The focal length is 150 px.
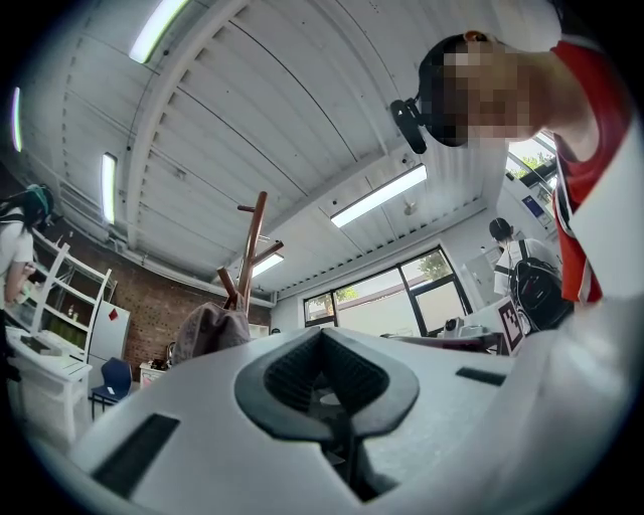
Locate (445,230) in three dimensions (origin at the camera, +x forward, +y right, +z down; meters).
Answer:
(2.519, 2.441, -0.506)

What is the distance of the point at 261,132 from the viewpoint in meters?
1.157

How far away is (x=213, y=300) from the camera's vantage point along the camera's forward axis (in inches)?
121.32

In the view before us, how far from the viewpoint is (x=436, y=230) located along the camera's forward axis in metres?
2.490

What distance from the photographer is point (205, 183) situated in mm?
1455

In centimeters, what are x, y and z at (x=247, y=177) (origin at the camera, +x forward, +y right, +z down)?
(152.4, -86.4, -90.4)

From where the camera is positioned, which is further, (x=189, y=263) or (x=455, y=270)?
(x=189, y=263)

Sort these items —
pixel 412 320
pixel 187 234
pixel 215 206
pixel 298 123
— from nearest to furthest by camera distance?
pixel 298 123
pixel 215 206
pixel 187 234
pixel 412 320

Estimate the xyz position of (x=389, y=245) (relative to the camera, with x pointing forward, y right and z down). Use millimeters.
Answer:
(2956, 1382, -211)

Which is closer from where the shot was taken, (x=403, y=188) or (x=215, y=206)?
(x=403, y=188)

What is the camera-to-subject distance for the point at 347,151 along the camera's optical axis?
1427 millimetres

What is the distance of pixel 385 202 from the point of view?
2080 mm

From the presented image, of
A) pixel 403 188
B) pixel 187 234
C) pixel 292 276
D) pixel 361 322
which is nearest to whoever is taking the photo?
pixel 403 188

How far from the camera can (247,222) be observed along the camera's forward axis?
2.089 meters

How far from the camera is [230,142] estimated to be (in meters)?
1.164

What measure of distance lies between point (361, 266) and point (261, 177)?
8.177 feet

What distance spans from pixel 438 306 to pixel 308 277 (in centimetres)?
291.2

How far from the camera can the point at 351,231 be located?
2.548m

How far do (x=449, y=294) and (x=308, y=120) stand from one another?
11.265 feet

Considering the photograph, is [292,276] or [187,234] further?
[292,276]

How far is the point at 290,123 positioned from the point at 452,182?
240.6 centimetres

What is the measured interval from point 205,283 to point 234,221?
1861 mm

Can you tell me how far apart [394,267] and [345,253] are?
1119 mm
